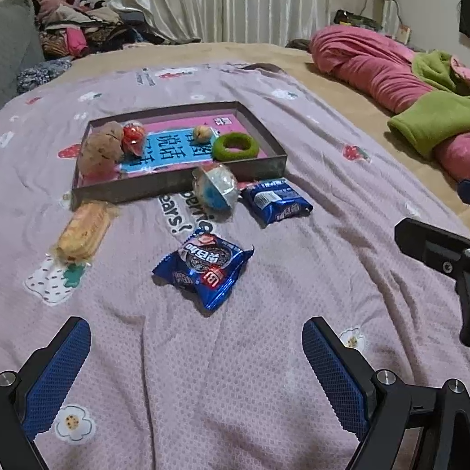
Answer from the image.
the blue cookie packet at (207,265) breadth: 2.4 in
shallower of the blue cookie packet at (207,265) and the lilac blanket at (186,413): The lilac blanket
